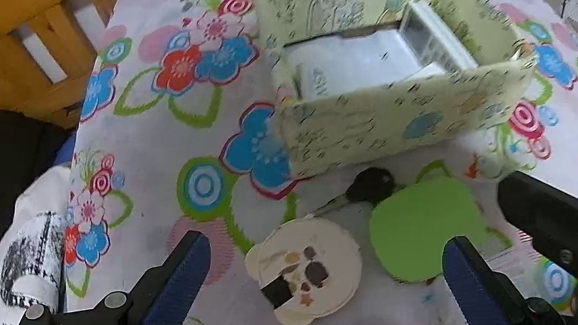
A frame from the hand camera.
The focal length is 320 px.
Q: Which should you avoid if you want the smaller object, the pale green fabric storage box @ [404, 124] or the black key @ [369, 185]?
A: the pale green fabric storage box
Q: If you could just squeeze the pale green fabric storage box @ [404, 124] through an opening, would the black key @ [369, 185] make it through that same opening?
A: yes
